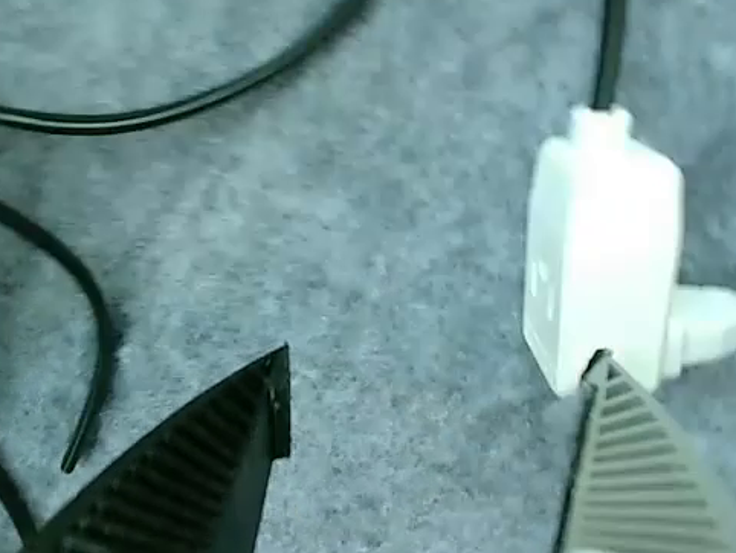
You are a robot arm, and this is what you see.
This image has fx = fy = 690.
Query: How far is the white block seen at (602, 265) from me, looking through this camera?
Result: That's 5.0 inches.
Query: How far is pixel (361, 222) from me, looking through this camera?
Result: That's 5.9 inches.
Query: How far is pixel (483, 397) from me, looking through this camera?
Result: That's 6.7 inches.
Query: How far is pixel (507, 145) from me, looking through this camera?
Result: That's 5.6 inches.
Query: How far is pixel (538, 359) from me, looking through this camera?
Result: That's 5.9 inches.
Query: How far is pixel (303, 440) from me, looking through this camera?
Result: That's 6.9 inches.
